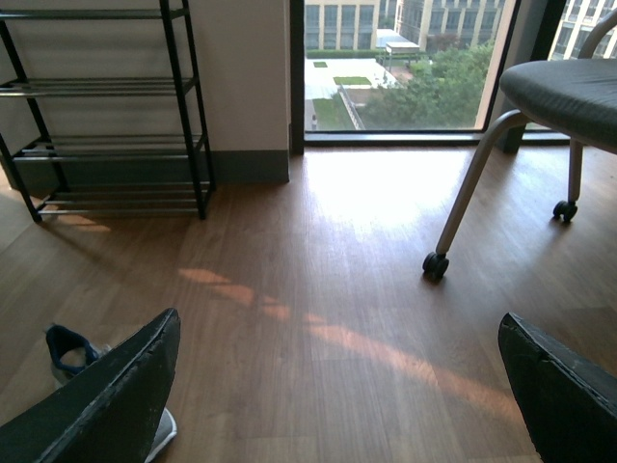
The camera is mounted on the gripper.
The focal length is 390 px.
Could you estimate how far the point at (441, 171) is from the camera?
Approximately 1368 mm.

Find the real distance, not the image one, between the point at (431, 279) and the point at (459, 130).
Approximately 1011 mm.

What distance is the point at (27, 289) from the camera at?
Approximately 856 mm.

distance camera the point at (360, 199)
Approximately 1204 mm.

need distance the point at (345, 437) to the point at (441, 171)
Approximately 1040 mm.

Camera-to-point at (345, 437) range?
Approximately 582 mm.

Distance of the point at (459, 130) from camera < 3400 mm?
Yes.

